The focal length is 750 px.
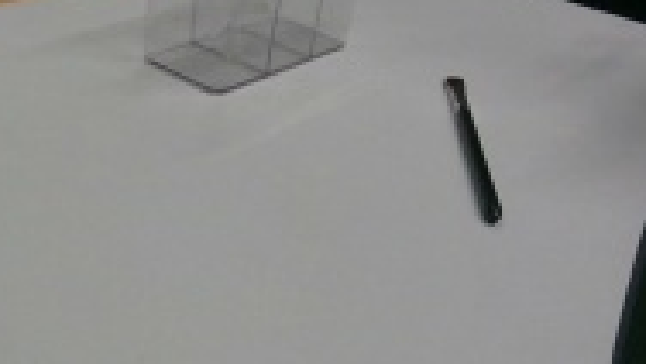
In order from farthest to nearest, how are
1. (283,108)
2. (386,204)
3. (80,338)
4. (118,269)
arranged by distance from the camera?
(283,108) → (386,204) → (118,269) → (80,338)

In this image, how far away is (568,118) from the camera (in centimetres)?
44.9

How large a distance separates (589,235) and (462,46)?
0.212m

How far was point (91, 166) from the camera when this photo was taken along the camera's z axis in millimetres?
315

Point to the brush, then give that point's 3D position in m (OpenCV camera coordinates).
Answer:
(475, 149), at (0.072, -0.016, 0.386)

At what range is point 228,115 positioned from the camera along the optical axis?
0.381 metres

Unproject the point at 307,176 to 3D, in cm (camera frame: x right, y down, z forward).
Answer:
(-0.8, -0.2, 34.2)

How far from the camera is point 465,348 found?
0.264 metres

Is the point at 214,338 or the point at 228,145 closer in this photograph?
the point at 214,338

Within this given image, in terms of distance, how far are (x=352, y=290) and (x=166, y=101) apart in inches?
6.29

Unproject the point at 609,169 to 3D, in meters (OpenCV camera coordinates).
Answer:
(0.139, -0.005, 0.404)

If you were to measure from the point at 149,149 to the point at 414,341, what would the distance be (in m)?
0.150

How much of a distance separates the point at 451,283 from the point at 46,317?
15.1 cm

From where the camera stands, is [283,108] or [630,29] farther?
[630,29]

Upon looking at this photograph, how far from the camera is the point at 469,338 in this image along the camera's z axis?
10.58 inches

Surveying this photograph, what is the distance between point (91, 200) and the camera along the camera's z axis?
293 millimetres

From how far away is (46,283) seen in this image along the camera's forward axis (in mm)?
246

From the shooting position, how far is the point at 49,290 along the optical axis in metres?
0.244
